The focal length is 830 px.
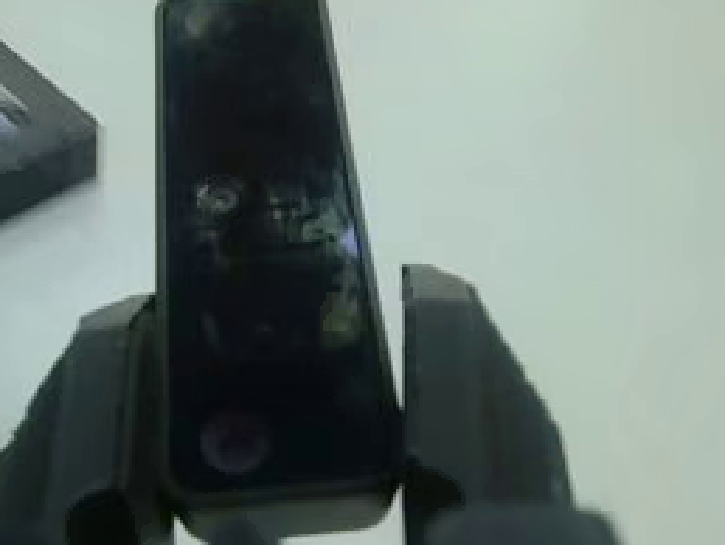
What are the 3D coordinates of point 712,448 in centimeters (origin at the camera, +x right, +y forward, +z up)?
(11.8, 29.3, -6.0)

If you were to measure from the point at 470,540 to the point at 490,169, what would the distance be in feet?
1.027

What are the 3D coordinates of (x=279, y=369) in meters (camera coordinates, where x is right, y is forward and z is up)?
(-0.010, 0.095, -0.011)

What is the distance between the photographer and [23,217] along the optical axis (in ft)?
0.910

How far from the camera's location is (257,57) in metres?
0.122

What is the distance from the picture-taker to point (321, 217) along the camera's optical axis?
107mm

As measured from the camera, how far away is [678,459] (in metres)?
0.286

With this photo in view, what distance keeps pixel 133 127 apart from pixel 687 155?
0.254m

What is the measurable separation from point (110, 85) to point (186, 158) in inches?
9.77

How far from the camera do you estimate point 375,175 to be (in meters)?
0.342

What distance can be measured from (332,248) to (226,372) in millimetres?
21

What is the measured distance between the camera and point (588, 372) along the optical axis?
0.988ft

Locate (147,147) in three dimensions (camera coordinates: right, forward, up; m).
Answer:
(-0.083, 0.319, 0.048)

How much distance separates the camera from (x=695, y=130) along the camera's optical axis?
42.6 cm

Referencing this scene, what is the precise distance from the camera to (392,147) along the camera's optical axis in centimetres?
35.9

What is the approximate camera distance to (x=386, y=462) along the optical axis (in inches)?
3.56

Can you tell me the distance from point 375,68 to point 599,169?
0.110m

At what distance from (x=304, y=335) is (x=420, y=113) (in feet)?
0.963
